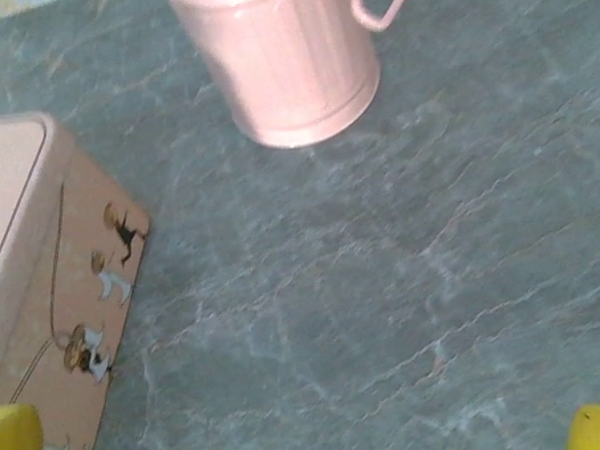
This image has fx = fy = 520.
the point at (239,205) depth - 282 millimeters
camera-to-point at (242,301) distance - 254 millimeters
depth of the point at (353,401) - 217 millimeters
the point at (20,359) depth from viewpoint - 198 millimeters
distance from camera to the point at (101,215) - 249 millimeters
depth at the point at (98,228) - 247 millimeters
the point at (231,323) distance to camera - 249 millimeters
